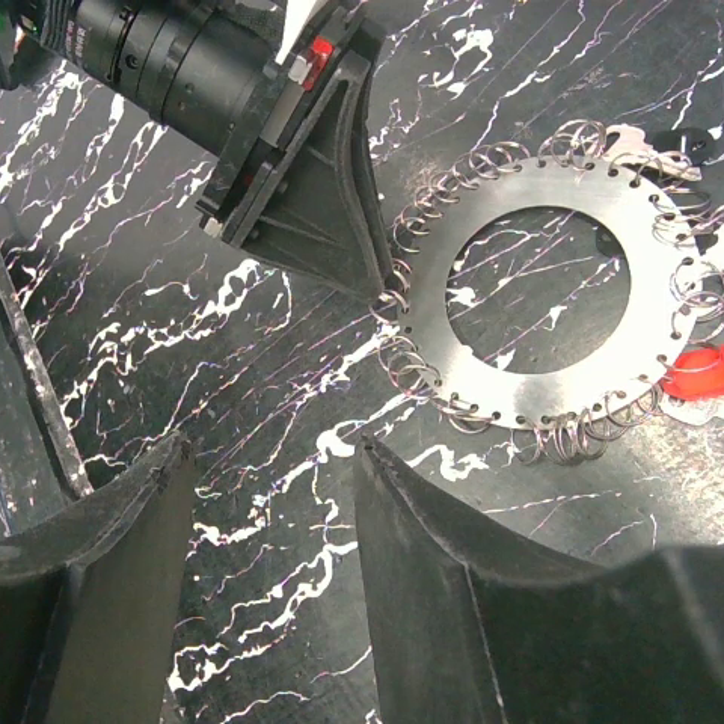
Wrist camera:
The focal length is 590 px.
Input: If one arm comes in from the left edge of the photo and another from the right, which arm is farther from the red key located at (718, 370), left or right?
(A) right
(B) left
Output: B
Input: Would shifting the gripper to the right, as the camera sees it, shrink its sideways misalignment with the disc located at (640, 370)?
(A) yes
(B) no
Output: A
